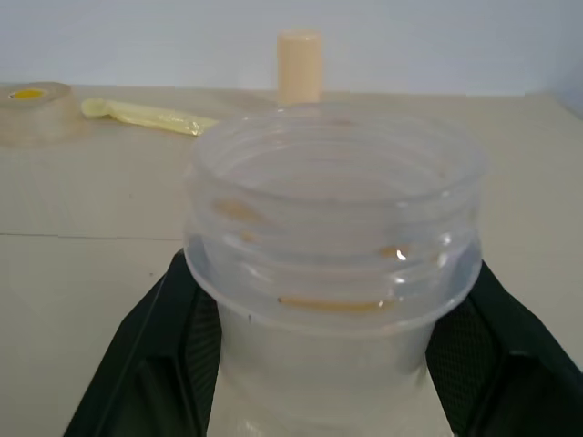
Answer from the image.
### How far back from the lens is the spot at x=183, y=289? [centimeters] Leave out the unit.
6.6

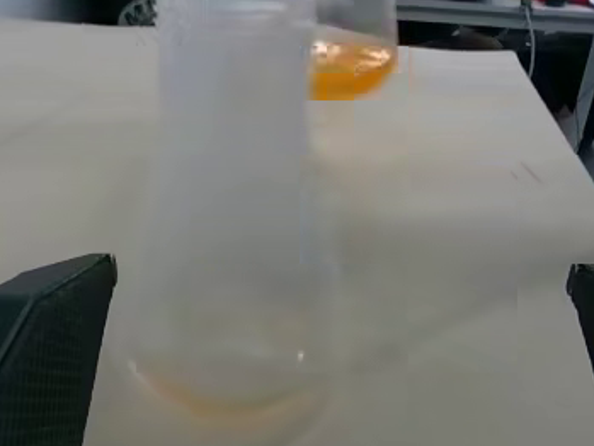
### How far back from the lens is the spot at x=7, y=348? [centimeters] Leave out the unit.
6.7

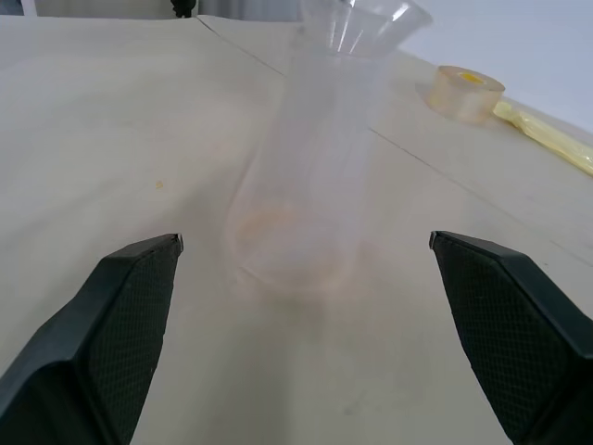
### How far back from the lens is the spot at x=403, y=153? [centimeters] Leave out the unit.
38.4

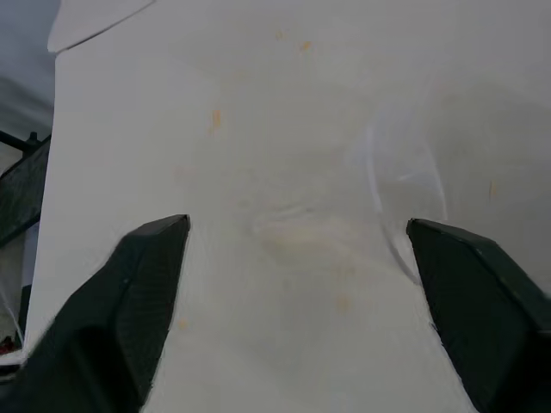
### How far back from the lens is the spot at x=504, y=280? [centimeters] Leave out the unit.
6.3

